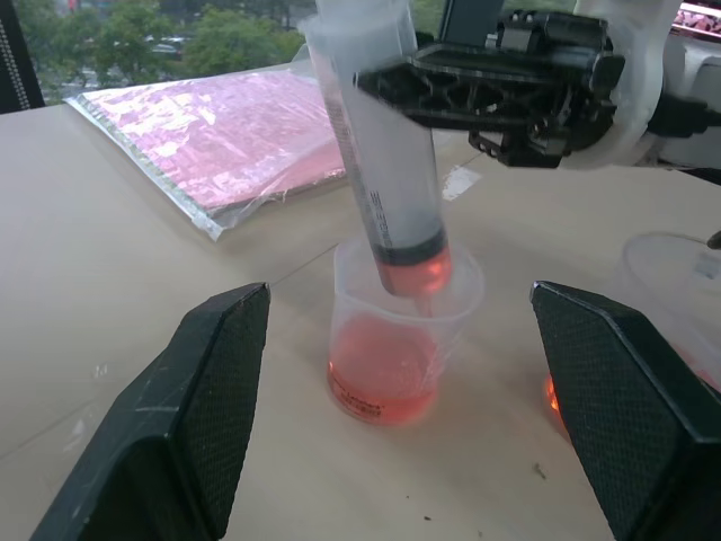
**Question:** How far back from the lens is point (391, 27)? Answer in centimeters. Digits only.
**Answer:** 14.3

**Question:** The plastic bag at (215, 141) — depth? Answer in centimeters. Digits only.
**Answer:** 43.5

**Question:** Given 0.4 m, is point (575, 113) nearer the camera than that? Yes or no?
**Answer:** yes

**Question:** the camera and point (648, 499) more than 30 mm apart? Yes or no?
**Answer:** yes

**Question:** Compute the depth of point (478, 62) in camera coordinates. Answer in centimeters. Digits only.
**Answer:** 14.3

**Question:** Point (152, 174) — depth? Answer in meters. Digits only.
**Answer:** 0.394

